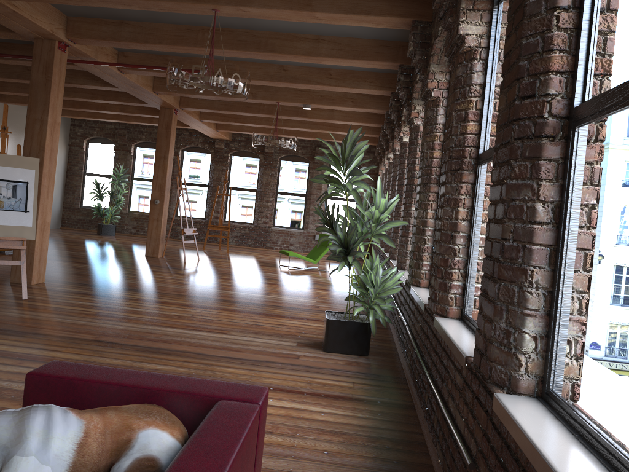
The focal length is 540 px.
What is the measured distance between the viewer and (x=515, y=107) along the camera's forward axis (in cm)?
209

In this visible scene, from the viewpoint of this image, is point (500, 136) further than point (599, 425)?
Yes

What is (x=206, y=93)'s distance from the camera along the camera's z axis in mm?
5685

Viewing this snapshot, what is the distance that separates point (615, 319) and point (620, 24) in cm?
91

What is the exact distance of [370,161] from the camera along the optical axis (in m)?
15.7

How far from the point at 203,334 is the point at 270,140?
15.4 ft

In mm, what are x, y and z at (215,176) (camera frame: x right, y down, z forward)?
(-2905, -1006, 16036)

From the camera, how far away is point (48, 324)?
4990mm

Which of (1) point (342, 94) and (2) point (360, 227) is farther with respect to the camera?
(1) point (342, 94)

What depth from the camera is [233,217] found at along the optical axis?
1615 cm

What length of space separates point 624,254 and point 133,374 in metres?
1.70

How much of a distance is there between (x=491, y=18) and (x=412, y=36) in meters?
1.68

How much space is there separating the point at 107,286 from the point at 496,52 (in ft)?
19.3

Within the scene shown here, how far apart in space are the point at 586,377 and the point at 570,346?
0.50 ft

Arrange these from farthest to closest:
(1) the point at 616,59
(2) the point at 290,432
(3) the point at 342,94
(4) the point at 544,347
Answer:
1. (3) the point at 342,94
2. (2) the point at 290,432
3. (4) the point at 544,347
4. (1) the point at 616,59

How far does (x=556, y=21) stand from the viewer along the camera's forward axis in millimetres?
1957

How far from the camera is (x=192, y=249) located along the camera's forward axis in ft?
45.5

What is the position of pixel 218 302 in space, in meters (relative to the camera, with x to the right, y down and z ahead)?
(-1.23, 1.16, 6.93)

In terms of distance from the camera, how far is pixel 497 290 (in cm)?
209

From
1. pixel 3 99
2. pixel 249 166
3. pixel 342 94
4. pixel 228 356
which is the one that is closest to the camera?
pixel 228 356

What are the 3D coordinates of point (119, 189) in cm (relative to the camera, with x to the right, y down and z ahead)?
(-583, -63, 1626)

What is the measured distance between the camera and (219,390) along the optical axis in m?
1.96
